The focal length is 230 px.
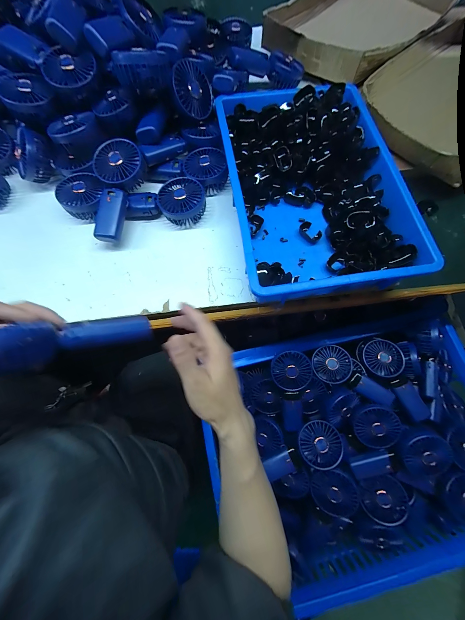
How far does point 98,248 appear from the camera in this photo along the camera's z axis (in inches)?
17.09

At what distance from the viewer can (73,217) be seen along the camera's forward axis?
1.475 ft

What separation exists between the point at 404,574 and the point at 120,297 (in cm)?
74.6

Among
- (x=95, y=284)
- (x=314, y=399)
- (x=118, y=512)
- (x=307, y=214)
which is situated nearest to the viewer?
(x=118, y=512)

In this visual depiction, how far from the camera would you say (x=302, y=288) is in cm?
32.6

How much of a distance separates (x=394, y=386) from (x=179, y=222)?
23.06 inches

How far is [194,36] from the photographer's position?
1.562 ft

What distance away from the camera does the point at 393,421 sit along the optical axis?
17.91 inches

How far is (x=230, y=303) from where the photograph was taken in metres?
0.40

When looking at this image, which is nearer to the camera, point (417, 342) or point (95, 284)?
point (95, 284)

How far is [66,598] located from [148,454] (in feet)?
0.79

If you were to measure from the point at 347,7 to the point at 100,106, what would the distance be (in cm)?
91.7

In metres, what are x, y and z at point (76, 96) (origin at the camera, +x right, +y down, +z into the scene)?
(-0.273, -0.375, 0.404)

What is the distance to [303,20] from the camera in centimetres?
68.8

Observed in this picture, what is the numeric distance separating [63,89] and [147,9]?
235 millimetres

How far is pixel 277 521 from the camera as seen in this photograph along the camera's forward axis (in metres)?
0.28

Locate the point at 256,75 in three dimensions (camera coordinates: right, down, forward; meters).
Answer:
(0.060, -0.579, 0.567)

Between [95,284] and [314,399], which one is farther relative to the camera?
[314,399]

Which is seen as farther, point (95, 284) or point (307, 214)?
point (307, 214)

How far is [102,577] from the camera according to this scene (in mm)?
175

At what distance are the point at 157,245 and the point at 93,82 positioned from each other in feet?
0.99

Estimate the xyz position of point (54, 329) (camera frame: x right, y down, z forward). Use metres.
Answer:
(-0.186, 0.021, 0.241)

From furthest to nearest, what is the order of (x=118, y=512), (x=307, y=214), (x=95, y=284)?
(x=307, y=214)
(x=95, y=284)
(x=118, y=512)
